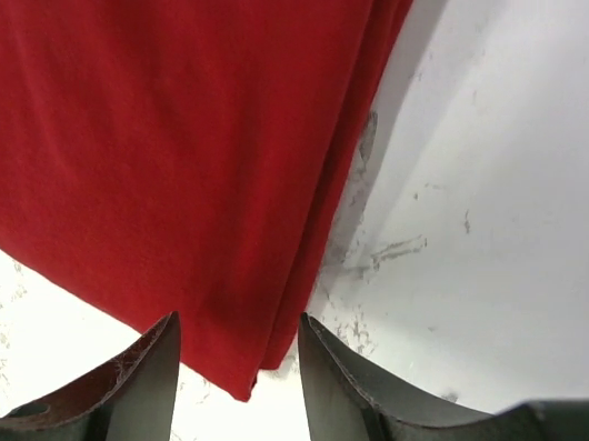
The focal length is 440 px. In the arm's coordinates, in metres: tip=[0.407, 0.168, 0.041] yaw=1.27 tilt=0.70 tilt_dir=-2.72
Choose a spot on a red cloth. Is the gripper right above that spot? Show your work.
Red cloth: pixel (152, 150)
Spot straight below the gripper: (260, 308)
Error right in the image ≈ -0.045 m
Error up in the image ≈ 0.056 m
Image right, in the arm's axes = (cos(yaw), sin(yaw)) = (cos(1.27), sin(1.27)) = (0.296, 0.955)
Image up, in the arm's axes = (-sin(yaw), cos(yaw)) = (-0.955, 0.296)
Move = error right × image right + error up × image up = -0.045 × (0.296, 0.955) + 0.056 × (-0.955, 0.296) = (-0.067, -0.026) m
Target = tip + move = (0.407, 0.168) + (-0.067, -0.026) = (0.340, 0.142) m
Distance to move = √((-0.067)² + (-0.026)²) = 0.072 m
Lined up (within 0.02 m)? 0.072 ≥ 0.02, so no
